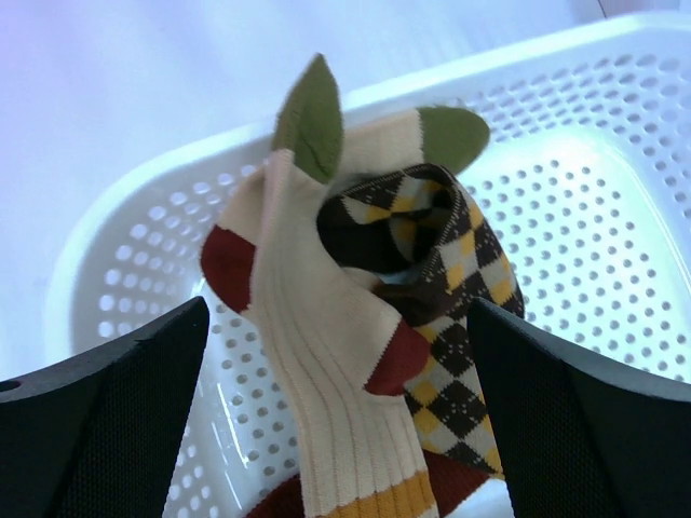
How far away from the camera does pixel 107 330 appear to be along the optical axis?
0.183m

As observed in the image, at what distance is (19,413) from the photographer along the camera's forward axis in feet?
0.206

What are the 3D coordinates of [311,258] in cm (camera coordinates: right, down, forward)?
(-1.8, -0.1, 21.5)

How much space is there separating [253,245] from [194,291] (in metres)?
0.064

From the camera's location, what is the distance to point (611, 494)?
7.4 cm

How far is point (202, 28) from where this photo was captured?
284 millimetres

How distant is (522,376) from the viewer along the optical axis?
0.352ft

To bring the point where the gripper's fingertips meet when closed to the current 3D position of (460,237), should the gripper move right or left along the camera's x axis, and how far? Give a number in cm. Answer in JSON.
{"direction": "right", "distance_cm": 5.6}

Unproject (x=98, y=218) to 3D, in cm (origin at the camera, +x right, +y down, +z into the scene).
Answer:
(-10.2, -1.8, 17.2)

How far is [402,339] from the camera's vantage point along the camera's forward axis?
0.213 metres

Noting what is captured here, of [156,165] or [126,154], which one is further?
[126,154]

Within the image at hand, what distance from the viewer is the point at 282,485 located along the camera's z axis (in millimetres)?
229

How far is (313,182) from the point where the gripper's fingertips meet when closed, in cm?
6.7

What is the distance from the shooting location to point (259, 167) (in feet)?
0.648

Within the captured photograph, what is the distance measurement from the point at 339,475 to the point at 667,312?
21.8cm

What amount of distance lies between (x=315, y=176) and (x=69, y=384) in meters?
0.130

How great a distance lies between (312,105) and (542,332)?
0.115 meters

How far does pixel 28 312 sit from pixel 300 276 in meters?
0.173

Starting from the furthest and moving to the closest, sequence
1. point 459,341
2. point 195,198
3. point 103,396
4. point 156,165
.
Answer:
point 459,341
point 195,198
point 156,165
point 103,396

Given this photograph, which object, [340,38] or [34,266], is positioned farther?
[340,38]

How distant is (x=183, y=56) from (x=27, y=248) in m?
0.157

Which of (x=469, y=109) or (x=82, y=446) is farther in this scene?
(x=469, y=109)

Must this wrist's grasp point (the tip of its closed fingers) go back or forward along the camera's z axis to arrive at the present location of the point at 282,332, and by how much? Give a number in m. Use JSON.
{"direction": "forward", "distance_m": 0.052}

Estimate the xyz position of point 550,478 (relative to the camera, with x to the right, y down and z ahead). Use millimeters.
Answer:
(45, 48, 93)

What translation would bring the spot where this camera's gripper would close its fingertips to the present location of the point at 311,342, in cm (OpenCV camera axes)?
(-1.3, 2.1, 5.4)

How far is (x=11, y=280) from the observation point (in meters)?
0.252

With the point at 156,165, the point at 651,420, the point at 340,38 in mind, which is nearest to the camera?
the point at 651,420
